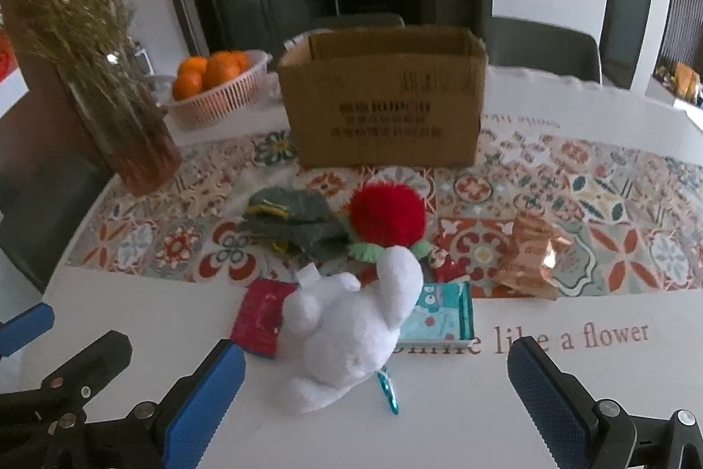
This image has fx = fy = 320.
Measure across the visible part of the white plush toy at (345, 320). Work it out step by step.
Physical size ≈ 8.2 cm
Edge pixels: (326, 277), (370, 376)
Apparent size = √((370 - 326)² + (376 - 277)²) = 108 px
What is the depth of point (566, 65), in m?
0.625
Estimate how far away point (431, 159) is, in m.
0.393
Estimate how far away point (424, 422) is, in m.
0.225
